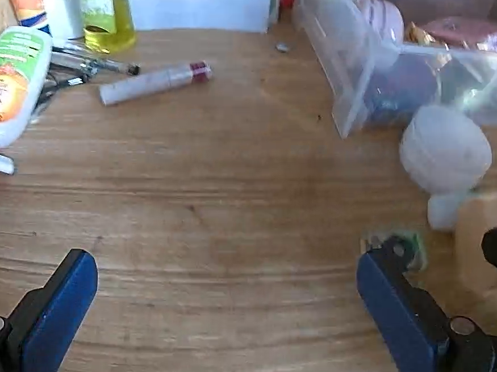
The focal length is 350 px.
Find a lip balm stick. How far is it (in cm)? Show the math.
Position in the image: (154, 81)
Edge pixels: (99, 97), (211, 67)
Size in the image = sqrt((211 - 99)**2 + (97 - 67)**2) = 116 px
True size ~ 8.4 cm
Depth = focal length * true size / size in the image = 350 * 8.4 / 116 = 25.3 cm
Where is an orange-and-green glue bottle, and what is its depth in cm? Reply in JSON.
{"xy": [0, 87], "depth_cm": 20.7}
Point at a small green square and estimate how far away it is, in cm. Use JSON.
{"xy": [412, 242], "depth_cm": 16.4}
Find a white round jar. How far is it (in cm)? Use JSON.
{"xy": [446, 149], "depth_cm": 18.6}
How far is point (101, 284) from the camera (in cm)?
16.0
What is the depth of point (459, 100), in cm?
21.3
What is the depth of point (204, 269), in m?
0.168
